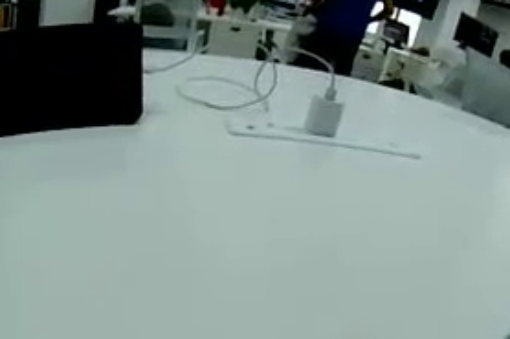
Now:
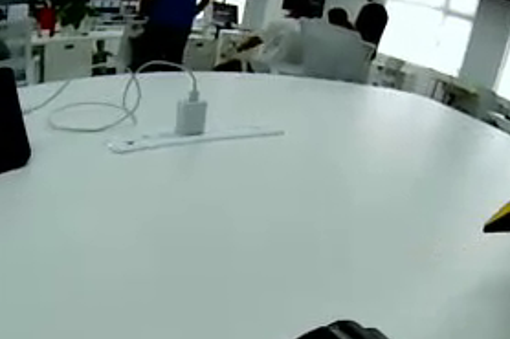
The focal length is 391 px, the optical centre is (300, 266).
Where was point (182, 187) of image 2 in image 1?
[286, 186]
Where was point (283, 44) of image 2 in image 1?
[448, 74]
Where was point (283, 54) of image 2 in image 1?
[447, 84]
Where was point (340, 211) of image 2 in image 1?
[453, 258]
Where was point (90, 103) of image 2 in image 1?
[223, 80]
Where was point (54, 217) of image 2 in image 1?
[137, 180]
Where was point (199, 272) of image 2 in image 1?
[261, 282]
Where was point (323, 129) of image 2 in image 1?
[465, 165]
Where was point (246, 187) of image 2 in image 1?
[358, 204]
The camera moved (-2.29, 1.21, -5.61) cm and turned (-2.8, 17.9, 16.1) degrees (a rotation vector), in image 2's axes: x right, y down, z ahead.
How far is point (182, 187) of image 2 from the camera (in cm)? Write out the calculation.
Match in image 1: (286, 186)
Lens distortion: too large to triangulate
Estimated depth ≈ 40.8 cm
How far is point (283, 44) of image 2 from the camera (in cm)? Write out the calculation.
Match in image 1: (448, 74)
Lens distortion: too large to triangulate
Estimated depth ≈ 170.1 cm
